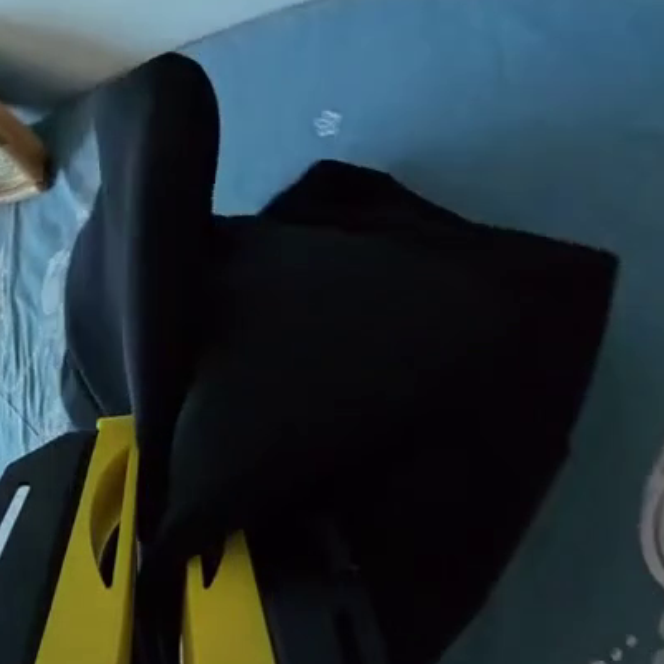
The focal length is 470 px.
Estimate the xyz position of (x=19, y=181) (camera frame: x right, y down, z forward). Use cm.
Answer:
(-71.2, -40.8, 93.7)

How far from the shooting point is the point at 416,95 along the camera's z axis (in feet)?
1.499

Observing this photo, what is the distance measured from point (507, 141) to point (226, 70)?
1.366 ft

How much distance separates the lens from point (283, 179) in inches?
20.91

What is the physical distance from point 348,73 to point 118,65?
542 mm

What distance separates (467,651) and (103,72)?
1067mm

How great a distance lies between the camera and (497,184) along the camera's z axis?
40.4cm

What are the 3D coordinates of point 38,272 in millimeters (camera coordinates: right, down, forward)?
(-615, -156, 872)

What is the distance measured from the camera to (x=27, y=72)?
0.795 m

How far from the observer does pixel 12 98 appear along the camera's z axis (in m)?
0.918

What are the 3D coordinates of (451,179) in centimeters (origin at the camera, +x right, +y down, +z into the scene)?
(11.3, -13.7, 42.6)

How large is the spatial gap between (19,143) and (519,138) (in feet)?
3.046

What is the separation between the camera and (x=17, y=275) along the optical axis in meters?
0.941

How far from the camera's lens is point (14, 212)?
3.316 feet

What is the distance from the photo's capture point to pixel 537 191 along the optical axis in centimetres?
38.5

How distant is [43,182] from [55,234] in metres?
0.154

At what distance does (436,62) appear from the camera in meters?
0.450
